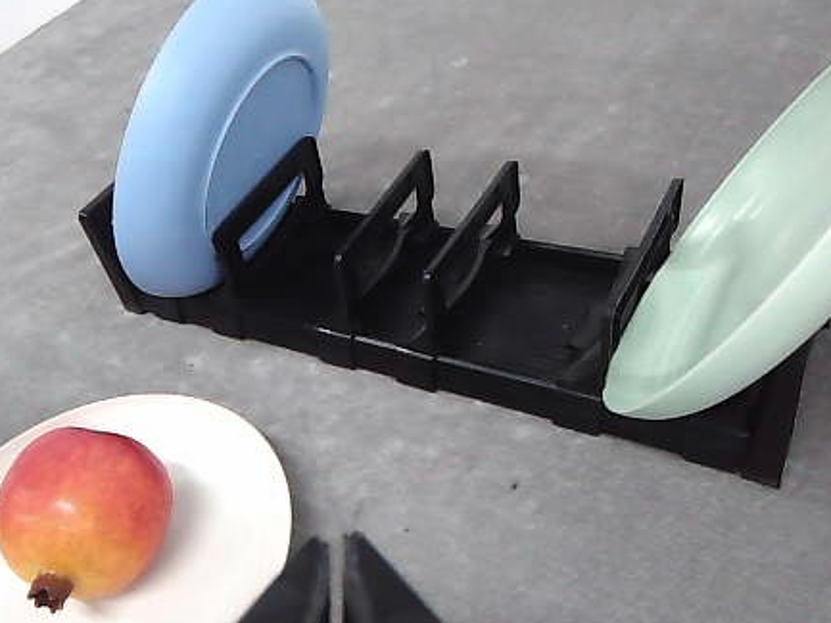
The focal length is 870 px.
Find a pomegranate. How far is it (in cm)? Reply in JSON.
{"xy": [85, 510], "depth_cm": 38.2}
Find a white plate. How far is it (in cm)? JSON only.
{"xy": [223, 514], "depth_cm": 43.8}
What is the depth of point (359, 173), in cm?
63.6
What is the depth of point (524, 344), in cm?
47.0
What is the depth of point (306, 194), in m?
0.57
